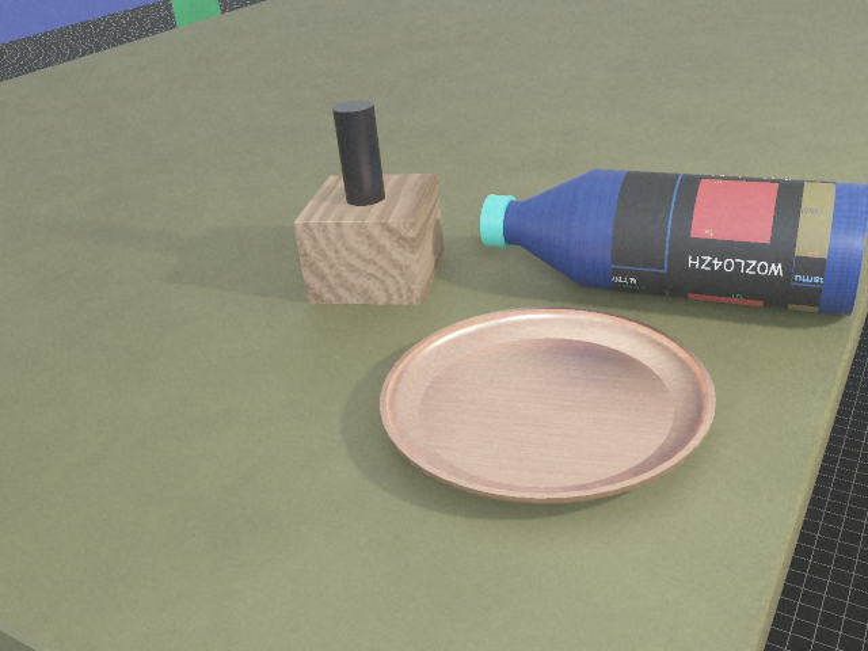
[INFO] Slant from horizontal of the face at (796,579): 0 degrees
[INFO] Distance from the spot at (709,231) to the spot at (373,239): 17.7 cm
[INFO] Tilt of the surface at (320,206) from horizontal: 0 degrees
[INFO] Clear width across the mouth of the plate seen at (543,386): 14.3 cm
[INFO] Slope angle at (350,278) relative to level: 90 degrees
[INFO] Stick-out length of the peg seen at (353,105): 5.4 cm
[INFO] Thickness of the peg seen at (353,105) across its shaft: 2.3 cm
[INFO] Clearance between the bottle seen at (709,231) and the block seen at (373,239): 3.1 cm
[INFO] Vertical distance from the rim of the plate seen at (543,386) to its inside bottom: 0.9 cm
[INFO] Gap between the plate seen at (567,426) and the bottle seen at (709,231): 2.4 cm
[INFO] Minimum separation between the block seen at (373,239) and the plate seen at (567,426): 4.9 cm
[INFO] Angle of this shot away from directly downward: 60 degrees
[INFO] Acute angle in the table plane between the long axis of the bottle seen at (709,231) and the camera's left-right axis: 23 degrees
